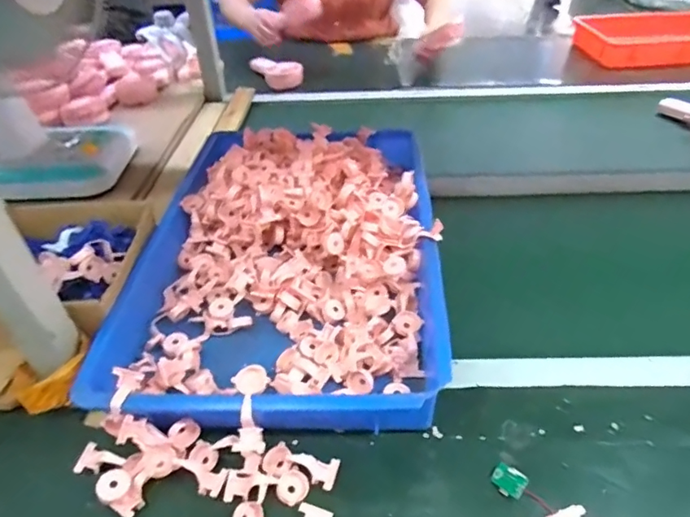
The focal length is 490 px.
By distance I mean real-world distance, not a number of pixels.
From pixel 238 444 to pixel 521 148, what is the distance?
1101mm

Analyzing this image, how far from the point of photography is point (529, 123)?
1.251 meters

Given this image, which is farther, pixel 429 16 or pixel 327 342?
pixel 429 16

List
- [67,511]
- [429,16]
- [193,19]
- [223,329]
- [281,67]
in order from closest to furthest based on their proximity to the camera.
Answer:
[67,511], [223,329], [193,19], [281,67], [429,16]

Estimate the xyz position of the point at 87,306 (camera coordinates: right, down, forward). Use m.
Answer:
(-0.282, 0.052, 0.534)

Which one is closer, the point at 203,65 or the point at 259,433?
the point at 259,433

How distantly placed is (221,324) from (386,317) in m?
0.197

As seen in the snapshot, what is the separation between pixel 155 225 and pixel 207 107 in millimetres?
497

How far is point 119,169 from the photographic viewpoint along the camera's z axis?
84.3 cm

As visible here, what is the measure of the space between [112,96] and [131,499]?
87.9 centimetres

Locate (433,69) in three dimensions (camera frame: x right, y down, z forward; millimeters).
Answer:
(220, -472, 1216)

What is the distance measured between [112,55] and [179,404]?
1.018 m

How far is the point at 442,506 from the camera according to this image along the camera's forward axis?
452mm

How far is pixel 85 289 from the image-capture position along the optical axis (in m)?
0.594

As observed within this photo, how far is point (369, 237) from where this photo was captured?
24.18 inches

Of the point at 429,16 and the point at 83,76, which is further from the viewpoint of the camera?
the point at 429,16

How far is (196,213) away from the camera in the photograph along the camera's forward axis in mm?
697

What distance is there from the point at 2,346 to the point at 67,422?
13.8 centimetres

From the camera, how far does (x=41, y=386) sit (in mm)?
494

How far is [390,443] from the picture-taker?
49.5 cm

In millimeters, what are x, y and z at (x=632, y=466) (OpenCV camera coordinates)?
(273, 198, 463)

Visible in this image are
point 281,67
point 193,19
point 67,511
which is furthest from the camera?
point 281,67

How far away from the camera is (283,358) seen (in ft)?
1.827
